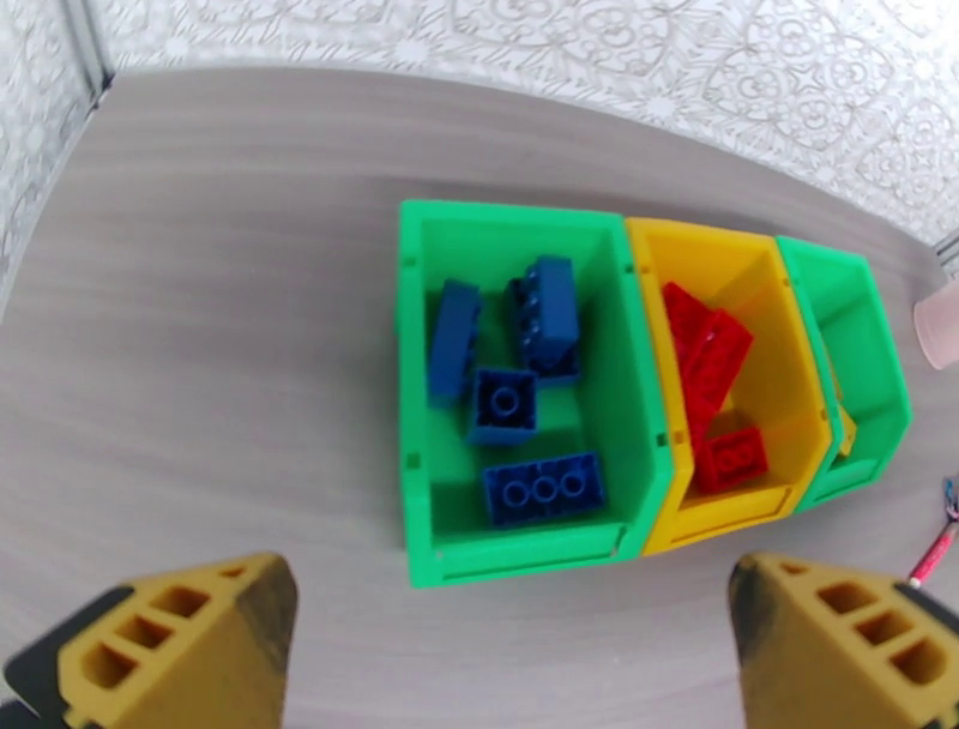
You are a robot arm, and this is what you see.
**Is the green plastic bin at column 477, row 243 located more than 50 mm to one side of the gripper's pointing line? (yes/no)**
no

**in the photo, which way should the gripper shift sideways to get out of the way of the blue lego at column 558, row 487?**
left

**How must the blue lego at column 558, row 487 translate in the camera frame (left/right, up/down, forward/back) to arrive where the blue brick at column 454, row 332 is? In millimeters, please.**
54 mm left, 82 mm up, 4 mm forward

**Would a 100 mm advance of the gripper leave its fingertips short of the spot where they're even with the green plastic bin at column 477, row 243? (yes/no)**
yes

